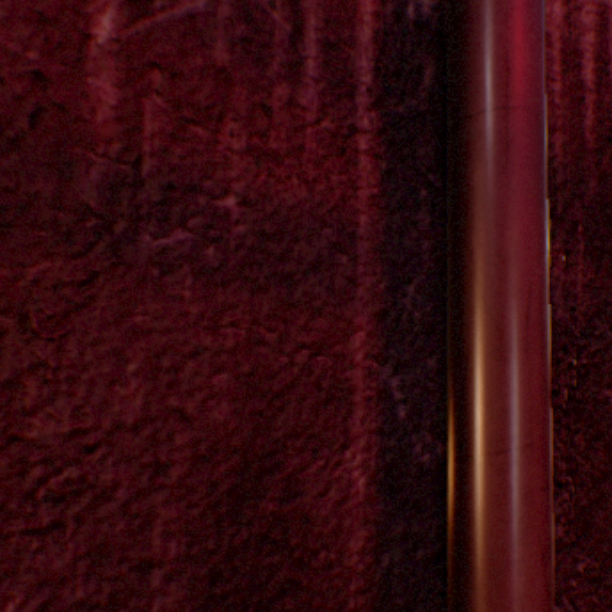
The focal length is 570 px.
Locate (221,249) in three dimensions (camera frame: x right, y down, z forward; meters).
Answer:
(-0.16, -0.10, 1.07)

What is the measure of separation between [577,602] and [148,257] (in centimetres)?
131

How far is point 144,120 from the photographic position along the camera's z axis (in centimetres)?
103

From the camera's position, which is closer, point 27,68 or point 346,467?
point 27,68

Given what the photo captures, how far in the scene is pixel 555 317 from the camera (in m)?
1.43

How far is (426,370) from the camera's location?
1.24m

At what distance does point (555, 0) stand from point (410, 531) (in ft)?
4.68

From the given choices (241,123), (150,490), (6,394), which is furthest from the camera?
(241,123)

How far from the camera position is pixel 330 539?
1.11 metres

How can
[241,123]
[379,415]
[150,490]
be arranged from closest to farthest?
[150,490] < [241,123] < [379,415]

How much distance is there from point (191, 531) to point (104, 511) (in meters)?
0.15

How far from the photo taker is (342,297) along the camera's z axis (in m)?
1.17

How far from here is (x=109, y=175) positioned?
0.99 metres

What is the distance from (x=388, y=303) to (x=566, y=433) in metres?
0.62

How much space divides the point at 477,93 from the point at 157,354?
0.76 metres

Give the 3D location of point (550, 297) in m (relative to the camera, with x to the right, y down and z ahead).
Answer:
(0.63, -0.02, 1.43)

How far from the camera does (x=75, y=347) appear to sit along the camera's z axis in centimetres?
94

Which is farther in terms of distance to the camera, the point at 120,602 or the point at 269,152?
the point at 269,152

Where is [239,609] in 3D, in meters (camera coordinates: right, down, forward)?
(-0.12, 0.55, 1.02)

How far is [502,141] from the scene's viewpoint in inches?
41.1

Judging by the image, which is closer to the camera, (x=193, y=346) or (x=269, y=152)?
(x=193, y=346)

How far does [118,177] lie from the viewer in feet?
3.27

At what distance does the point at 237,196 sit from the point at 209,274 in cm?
16
